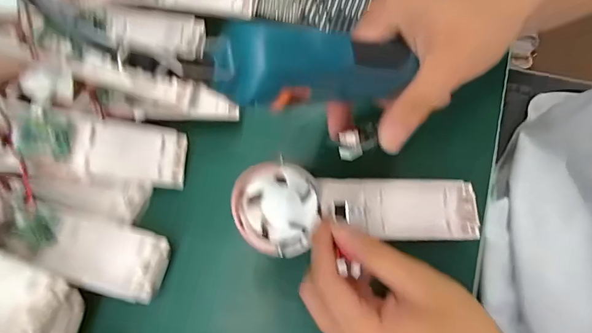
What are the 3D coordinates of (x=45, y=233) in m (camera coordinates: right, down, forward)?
(-0.174, 0.046, 0.250)

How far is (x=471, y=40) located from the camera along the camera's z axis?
0.719 ft

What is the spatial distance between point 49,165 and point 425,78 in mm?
252

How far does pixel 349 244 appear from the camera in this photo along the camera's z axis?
9.00 inches

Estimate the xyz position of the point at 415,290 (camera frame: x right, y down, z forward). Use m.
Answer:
(0.069, 0.071, 0.207)

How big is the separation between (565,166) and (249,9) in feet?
1.02

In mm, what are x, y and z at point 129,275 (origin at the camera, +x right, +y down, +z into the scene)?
(-112, 73, 242)

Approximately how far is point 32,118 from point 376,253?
0.25 m

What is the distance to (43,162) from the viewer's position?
24.3 centimetres

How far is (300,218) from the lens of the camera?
24.4 centimetres

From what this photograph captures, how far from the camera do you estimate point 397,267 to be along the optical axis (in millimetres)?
218

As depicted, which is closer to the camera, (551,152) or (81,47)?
(81,47)

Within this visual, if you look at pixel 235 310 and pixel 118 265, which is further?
pixel 235 310

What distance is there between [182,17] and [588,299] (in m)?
0.41

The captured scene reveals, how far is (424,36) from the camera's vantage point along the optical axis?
8.57 inches

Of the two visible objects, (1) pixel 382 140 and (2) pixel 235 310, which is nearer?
(1) pixel 382 140

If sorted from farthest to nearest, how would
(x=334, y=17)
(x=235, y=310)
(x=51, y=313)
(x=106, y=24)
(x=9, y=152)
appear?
(x=235, y=310) → (x=334, y=17) → (x=106, y=24) → (x=9, y=152) → (x=51, y=313)

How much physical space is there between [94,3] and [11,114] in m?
0.12

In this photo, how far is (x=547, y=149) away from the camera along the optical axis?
1.104 feet

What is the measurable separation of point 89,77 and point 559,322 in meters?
0.43

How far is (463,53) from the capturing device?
0.22 meters

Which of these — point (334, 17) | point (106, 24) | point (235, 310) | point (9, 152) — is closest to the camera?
point (9, 152)

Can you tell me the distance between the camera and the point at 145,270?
0.25 m
